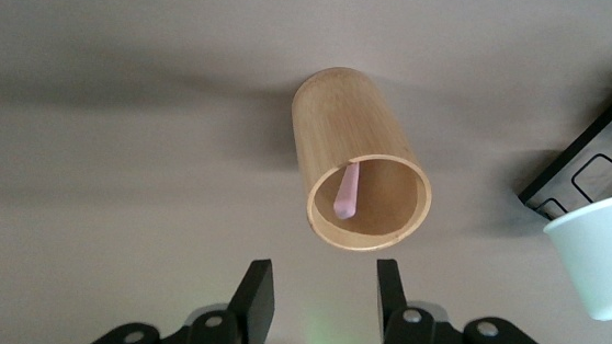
> How long is the wooden cup located at (344, 124) in actual size?
14.2 cm.
> How wide is the wooden cup located at (344, 124) from the gripper's point of view?
It's about 7.1 cm across.
